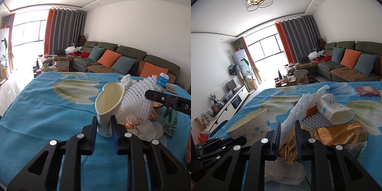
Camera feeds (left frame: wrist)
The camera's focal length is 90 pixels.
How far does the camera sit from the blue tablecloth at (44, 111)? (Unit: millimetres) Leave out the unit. 179
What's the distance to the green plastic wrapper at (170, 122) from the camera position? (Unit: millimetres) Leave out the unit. 149
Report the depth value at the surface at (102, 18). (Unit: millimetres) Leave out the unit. 2180
